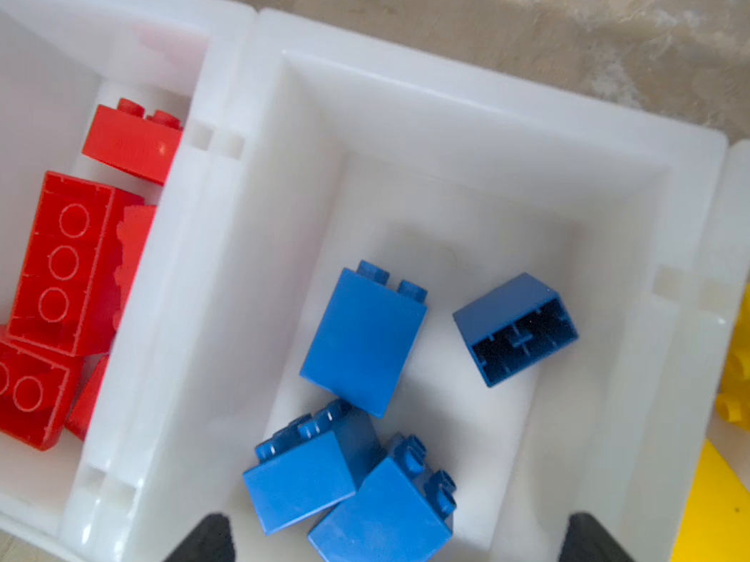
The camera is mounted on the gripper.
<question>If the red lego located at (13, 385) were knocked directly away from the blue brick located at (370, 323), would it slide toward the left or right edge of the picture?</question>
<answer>Left.</answer>
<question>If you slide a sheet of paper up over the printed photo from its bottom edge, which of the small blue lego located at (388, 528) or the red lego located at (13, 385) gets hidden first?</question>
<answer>The small blue lego.</answer>
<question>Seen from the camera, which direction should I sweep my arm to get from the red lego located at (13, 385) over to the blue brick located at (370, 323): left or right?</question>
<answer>Right.</answer>
